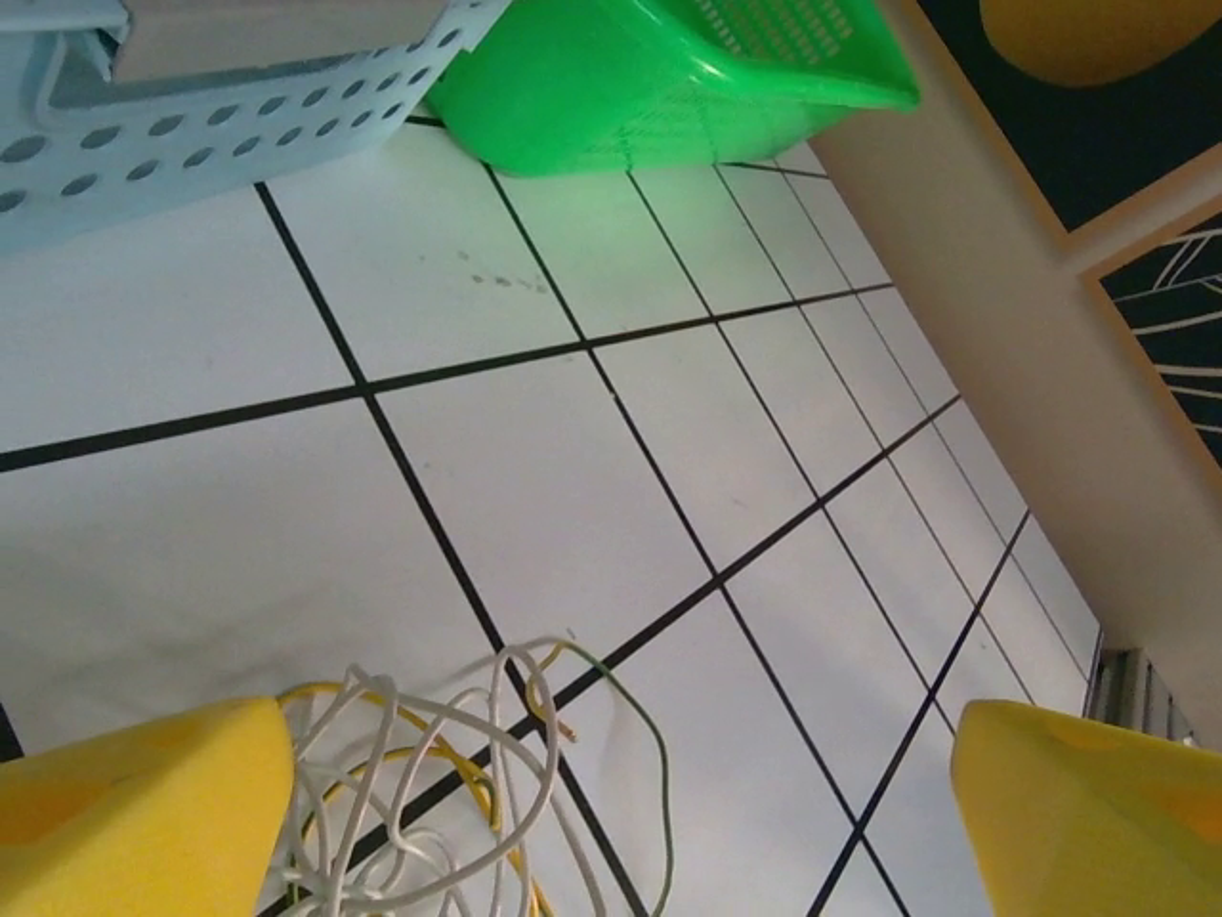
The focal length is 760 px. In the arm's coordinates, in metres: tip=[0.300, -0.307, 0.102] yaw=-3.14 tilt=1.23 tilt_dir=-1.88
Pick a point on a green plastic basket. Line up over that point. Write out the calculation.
Green plastic basket: at (575, 85)
Going straight down, the gripper lands at: (342, 834)
Error right in the picture: about 0.007 m
Error up in the picture: about 0.217 m
Picture right, in the arm's axes = (cos(yaw), sin(yaw)) = (cos(-3.14), sin(-3.14)) = (-1.000, -0.002)
Picture up, in the arm's axes = (-sin(yaw), cos(yaw)) = (0.002, -1.000)
Move = error right * picture right + error up * picture up = 0.007 * (-1.000, -0.002) + 0.217 * (0.002, -1.000) = (-0.007, -0.217) m
New position = tip + move = (0.300, -0.307) + (-0.007, -0.217) = (0.293, -0.524) m
Length of the move = sqrt((-0.007)^2 + (-0.217)^2) = 0.217 m
Lined up before the move (within 0.02 m)? 0.217 >= 0.02, so no
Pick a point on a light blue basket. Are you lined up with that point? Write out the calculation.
Light blue basket: at (96, 151)
Going straight down, the gripper lands at: (342, 834)
Error right in the picture: about -0.087 m
Error up in the picture: about 0.107 m
Picture right, in the arm's axes = (cos(yaw), sin(yaw)) = (cos(-3.14), sin(-3.14)) = (-1.000, -0.002)
Picture up, in the arm's axes = (-sin(yaw), cos(yaw)) = (0.002, -1.000)
Move = error right * picture right + error up * picture up = -0.087 * (-1.000, -0.002) + 0.107 * (0.002, -1.000) = (0.087, -0.107) m
New position = tip + move = (0.300, -0.307) + (0.087, -0.107) = (0.387, -0.414) m
Length of the move = sqrt(0.087^2 + (-0.107)^2) = 0.138 m
Lined up (within 0.02 m)? 0.138 >= 0.02, so no
